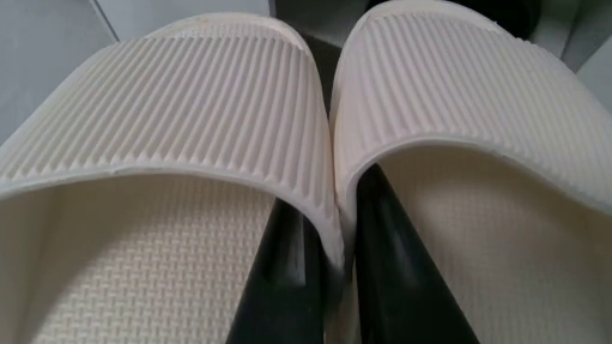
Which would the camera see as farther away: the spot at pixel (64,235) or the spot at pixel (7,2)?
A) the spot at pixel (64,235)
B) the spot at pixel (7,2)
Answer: B)
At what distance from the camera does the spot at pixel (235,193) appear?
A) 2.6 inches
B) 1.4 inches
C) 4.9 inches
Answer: C)
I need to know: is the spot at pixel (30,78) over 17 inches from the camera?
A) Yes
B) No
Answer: A)
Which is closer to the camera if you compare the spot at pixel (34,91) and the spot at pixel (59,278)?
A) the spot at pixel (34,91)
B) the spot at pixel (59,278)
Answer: B)
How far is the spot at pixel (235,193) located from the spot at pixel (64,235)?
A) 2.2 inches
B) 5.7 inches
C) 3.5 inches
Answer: A)
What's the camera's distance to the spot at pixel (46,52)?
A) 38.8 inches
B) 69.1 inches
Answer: A)
